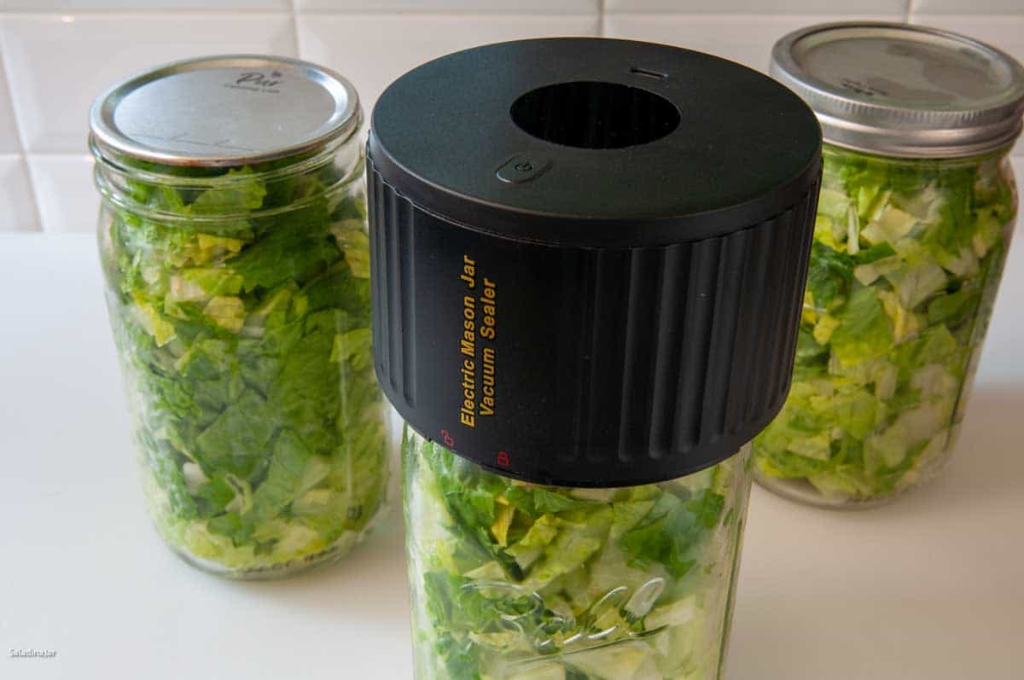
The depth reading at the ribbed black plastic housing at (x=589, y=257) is 40.5 centimetres.
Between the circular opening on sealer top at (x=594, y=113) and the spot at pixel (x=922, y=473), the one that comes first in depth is the circular opening on sealer top at (x=594, y=113).
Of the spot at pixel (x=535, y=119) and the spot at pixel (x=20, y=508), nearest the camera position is the spot at pixel (x=535, y=119).
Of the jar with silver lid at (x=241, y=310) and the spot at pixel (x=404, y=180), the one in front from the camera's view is the spot at pixel (x=404, y=180).
